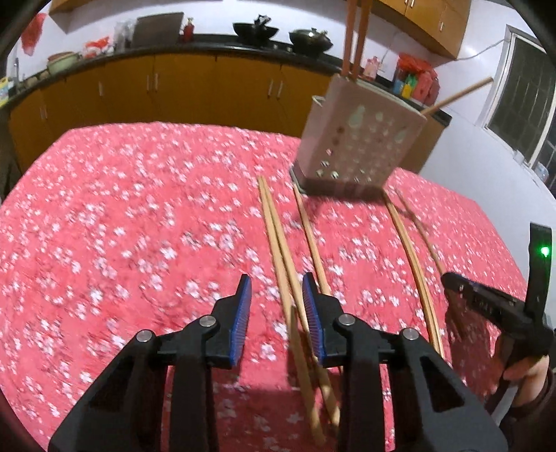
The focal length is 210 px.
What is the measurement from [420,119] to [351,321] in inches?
9.41

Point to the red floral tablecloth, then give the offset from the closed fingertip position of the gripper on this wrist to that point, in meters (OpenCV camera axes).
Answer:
(104, 216), offset (-0.170, -0.044, 0.029)

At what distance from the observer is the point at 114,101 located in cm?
89.7

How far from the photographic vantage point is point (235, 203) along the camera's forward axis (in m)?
0.217

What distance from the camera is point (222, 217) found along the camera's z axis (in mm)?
198

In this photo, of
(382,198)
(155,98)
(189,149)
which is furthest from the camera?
(155,98)

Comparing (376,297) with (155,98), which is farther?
(155,98)

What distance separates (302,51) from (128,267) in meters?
1.597

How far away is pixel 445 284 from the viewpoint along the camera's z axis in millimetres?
200

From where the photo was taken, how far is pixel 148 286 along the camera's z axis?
0.133 m

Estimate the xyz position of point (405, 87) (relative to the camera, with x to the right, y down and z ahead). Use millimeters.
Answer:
(1172, -1264, 1393)

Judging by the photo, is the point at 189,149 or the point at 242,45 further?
the point at 242,45

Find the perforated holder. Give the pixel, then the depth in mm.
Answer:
[358, 146], 213 mm

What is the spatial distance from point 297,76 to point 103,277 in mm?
1342

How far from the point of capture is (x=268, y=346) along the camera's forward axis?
12.9 centimetres

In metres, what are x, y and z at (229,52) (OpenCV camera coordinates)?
(-0.267, -0.966, 0.883)

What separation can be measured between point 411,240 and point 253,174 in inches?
8.85

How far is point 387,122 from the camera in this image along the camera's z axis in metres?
0.189

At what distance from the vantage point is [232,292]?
0.496 feet
